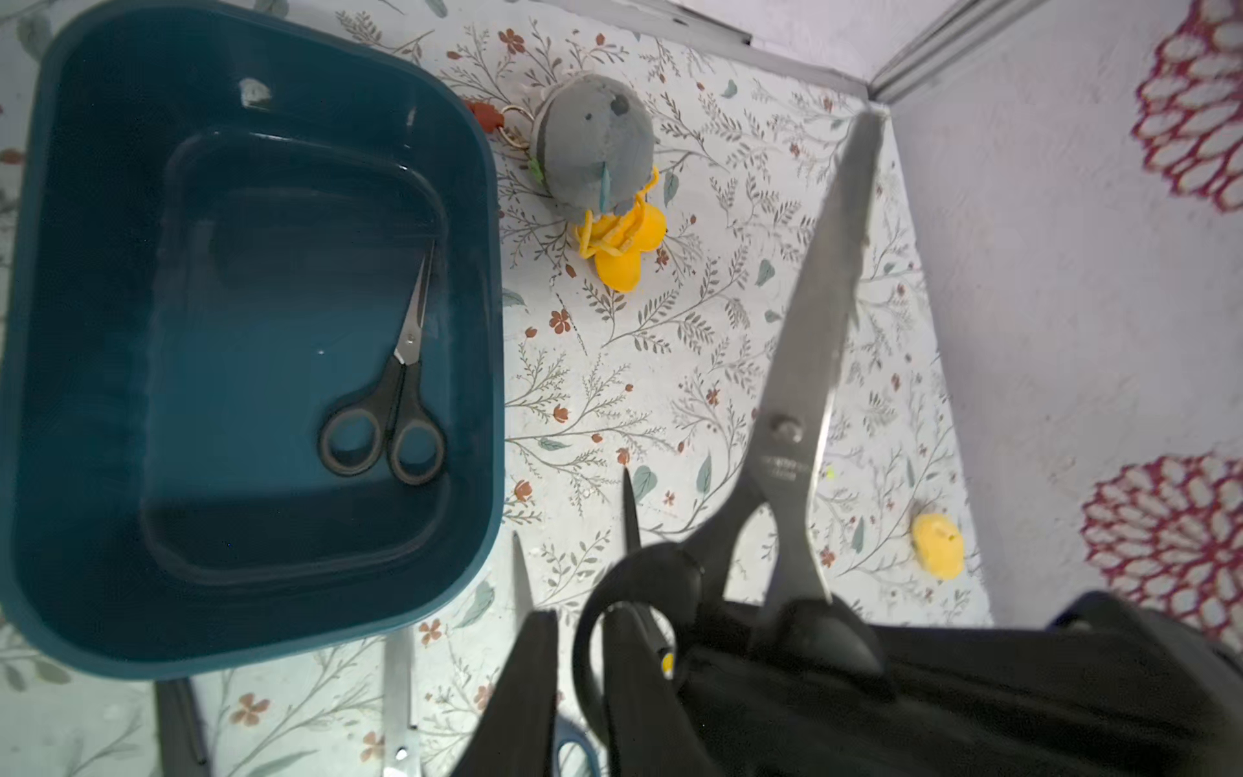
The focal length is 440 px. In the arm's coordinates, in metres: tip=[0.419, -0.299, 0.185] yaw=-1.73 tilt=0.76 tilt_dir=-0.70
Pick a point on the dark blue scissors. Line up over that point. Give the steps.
Dark blue scissors: pixel (390, 411)
Spot straight below the gripper: (482, 539)
Error right in the image ≈ -0.043 m
Error up in the image ≈ 0.060 m
Image right, in the arm's axes = (cos(yaw), sin(yaw)) = (cos(-1.73), sin(-1.73)) = (-0.159, -0.987)
Image up, in the arm's axes = (-sin(yaw), cos(yaw)) = (0.987, -0.159)
Move = error right * image right + error up * image up = -0.043 * (-0.159, -0.987) + 0.060 * (0.987, -0.159) = (0.066, 0.033) m
Target = tip + move = (0.419, -0.299) + (0.066, 0.033) = (0.485, -0.266) m
Distance to move = sqrt(0.066^2 + 0.033^2) = 0.074 m
Lined up already (within 0.02 m)? 0.074 >= 0.02, so no
